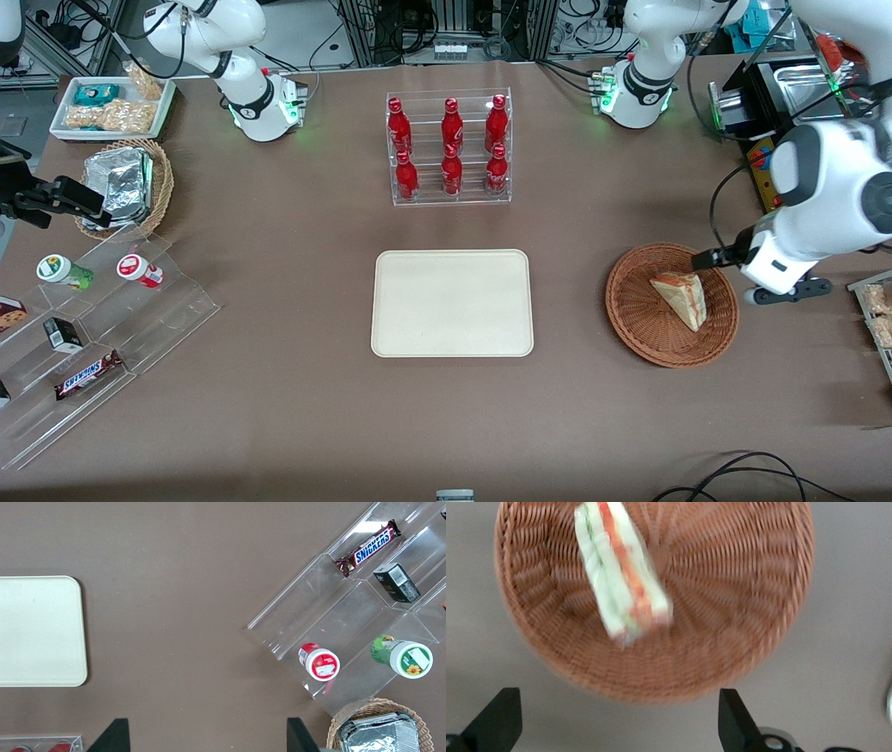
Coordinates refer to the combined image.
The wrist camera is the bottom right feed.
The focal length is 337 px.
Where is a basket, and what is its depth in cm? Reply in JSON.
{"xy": [740, 539], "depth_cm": 34.1}
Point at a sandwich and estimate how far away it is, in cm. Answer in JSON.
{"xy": [621, 569], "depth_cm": 26.4}
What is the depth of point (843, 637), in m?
0.385
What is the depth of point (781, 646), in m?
0.389
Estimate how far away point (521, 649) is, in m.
0.394
